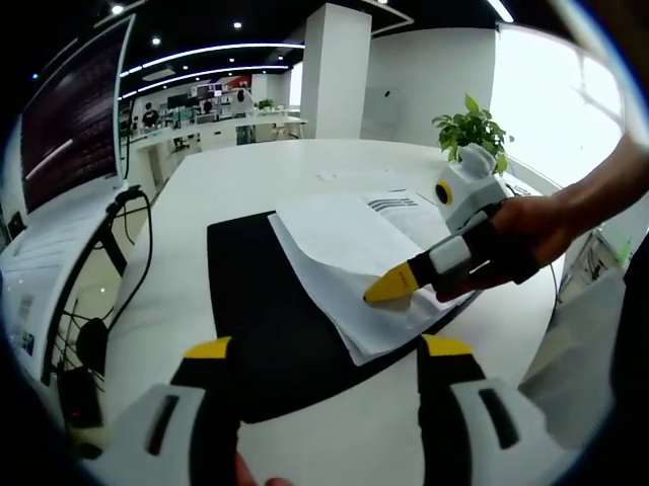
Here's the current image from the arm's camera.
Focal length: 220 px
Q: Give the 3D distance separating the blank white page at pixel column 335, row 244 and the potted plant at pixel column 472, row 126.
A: Approximately 90.0 cm
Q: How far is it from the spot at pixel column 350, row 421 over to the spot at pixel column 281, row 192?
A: Approximately 43.4 cm
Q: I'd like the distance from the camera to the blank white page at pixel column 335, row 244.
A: Approximately 31.4 cm
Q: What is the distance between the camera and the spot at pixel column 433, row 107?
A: Approximately 214.5 cm
